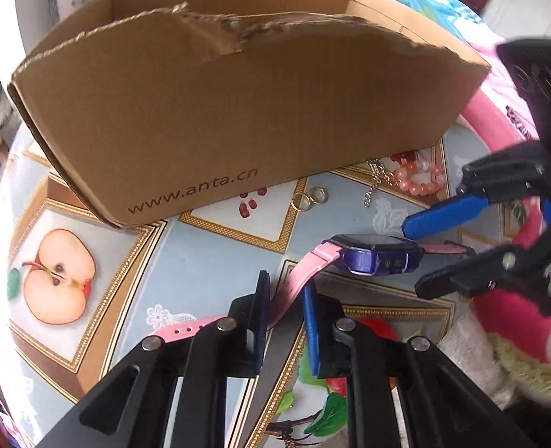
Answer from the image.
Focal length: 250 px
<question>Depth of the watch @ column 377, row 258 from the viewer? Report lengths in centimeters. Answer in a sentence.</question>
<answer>The distance between the lens and the watch @ column 377, row 258 is 11.4 centimeters.</answer>
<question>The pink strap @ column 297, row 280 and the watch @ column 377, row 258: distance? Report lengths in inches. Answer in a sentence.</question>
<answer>The distance from the pink strap @ column 297, row 280 to the watch @ column 377, row 258 is 1.6 inches.</answer>
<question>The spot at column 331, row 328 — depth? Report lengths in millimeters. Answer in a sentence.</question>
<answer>Along the camera's viewing axis, the spot at column 331, row 328 is 80 millimeters out.</answer>
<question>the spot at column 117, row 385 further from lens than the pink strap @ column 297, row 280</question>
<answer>No</answer>
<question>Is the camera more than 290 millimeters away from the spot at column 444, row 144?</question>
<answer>No</answer>
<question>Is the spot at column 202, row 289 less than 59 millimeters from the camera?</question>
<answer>No</answer>
